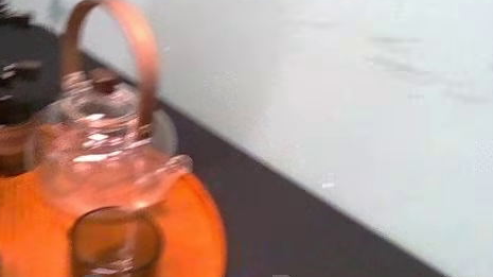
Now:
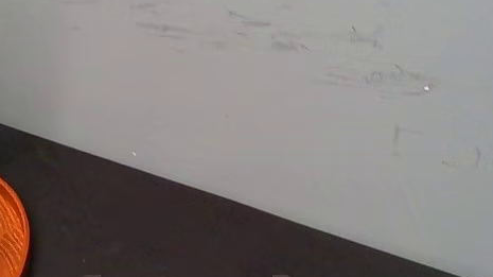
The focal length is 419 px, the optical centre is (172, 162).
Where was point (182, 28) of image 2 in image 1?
[427, 71]
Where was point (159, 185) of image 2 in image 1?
[352, 227]
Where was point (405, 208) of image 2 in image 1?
out of view
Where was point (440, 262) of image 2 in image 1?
out of view
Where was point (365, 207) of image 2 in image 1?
out of view
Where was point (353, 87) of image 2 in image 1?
out of view
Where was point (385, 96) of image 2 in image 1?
out of view
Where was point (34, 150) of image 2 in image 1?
[229, 157]
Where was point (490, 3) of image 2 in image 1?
out of view
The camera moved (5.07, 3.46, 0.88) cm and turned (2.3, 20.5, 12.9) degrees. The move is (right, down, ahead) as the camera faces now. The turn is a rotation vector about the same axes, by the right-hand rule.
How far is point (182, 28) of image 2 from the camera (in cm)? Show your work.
In image 1: (427, 71)
Lens distortion: small
Corrected for the turn = (427, 71) rotated by (-2.3, -20.5, -12.9) degrees = (232, 67)
Disparity in x = 232 − 182 = 50 px
Pixels from centre = 232 − 172 = 60 px
Depth = (focal length × move right − pixels from centre × move ahead) ÷ disparity = (419 × 5.07 − 60 × 0.88) ÷ 50 = (2124.33 − 52.8) ÷ 50 = 2071.53 ÷ 50 = 41.4 cm
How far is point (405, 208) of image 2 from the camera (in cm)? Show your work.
In image 1: out of view, so can't triangulate
Estimated depth ≈ 37.3 cm
